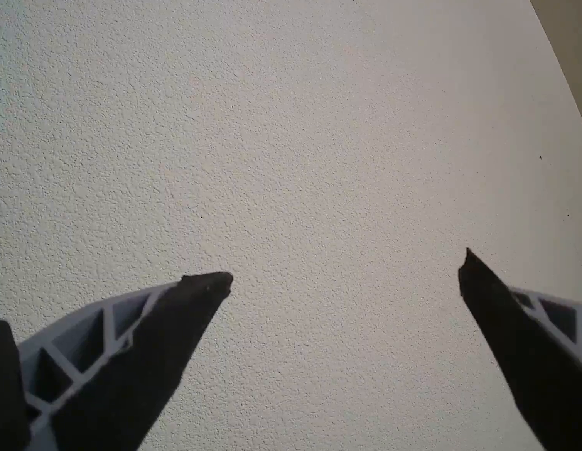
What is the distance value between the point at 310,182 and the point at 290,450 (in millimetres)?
280

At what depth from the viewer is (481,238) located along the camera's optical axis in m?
0.651

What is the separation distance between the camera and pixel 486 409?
1.858 ft

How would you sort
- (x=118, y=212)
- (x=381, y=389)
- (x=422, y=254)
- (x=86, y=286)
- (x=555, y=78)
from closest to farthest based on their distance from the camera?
1. (x=86, y=286)
2. (x=118, y=212)
3. (x=381, y=389)
4. (x=422, y=254)
5. (x=555, y=78)

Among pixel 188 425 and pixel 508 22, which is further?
pixel 508 22

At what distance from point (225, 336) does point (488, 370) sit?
47.0cm

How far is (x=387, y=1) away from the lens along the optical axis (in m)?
0.615

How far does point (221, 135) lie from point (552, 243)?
0.890 m

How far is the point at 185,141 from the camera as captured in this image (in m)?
0.360

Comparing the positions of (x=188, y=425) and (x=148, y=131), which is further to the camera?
(x=148, y=131)

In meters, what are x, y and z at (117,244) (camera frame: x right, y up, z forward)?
(-0.141, -0.016, 0.313)

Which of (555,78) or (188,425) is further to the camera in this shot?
(555,78)

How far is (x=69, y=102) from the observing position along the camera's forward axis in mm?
304

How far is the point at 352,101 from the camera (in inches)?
20.09

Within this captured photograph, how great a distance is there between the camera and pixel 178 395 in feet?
1.050

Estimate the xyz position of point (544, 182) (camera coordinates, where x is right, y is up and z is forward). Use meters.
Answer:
(0.686, 0.107, 0.914)

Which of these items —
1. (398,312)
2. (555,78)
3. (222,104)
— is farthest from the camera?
(555,78)

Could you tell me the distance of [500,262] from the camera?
2.211 feet

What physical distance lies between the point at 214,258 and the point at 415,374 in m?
0.314

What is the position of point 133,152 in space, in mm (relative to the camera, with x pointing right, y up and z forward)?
(-139, 62, 330)

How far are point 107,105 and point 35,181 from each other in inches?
3.47

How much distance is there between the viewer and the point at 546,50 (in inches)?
49.91

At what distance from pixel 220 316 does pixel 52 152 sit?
7.70 inches
